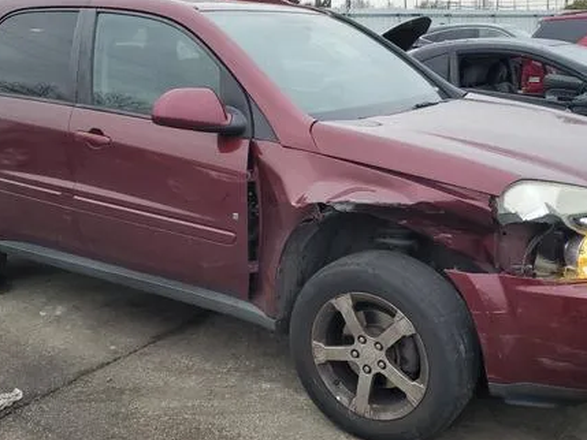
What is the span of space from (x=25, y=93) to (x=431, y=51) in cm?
385

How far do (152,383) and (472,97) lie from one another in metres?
2.15

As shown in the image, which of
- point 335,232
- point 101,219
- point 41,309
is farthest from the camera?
point 41,309

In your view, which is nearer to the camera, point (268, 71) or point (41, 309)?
point (268, 71)

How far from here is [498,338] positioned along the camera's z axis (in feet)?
8.35

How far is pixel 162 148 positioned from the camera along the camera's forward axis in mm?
3276

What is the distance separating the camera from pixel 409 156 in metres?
2.71

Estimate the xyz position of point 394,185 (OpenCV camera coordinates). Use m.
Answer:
(0.36, -0.13, 2.71)

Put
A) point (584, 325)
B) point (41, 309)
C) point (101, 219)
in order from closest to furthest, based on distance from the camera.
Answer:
point (584, 325) < point (101, 219) < point (41, 309)

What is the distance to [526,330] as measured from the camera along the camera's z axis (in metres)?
2.49

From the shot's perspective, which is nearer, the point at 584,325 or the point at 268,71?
the point at 584,325

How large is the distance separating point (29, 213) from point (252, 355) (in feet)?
4.58

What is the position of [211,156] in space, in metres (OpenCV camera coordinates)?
(-0.34, -0.26, 3.13)

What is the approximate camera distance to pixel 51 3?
12.9 ft

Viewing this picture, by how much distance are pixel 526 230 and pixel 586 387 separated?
57cm

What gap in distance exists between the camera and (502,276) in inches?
99.5

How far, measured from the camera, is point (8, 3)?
4.17 m

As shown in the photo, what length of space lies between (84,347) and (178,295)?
2.47 ft

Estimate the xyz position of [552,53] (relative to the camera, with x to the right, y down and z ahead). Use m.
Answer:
(2.11, -1.36, 6.12)

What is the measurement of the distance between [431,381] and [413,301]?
0.30 m

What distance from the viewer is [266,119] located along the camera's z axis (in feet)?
10.0

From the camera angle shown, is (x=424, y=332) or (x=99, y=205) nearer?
(x=424, y=332)

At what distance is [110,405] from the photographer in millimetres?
3267
